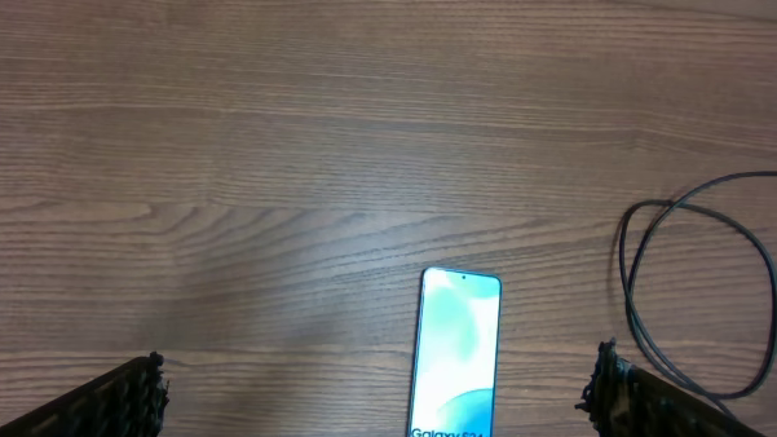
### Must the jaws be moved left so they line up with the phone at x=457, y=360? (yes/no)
No.

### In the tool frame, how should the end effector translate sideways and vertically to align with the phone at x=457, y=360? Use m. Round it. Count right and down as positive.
[0.08, 0.19]

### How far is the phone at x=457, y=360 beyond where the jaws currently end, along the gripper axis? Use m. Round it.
0.22

